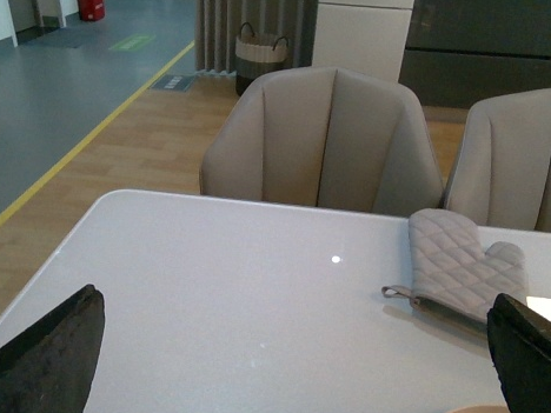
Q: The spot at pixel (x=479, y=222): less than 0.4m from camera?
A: no
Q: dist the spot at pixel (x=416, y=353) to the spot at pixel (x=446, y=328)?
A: 0.062m
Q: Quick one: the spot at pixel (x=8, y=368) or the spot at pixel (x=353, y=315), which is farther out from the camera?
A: the spot at pixel (x=353, y=315)
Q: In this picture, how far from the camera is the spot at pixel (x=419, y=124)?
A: 0.844m
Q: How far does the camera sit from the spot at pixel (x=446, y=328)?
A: 0.573m
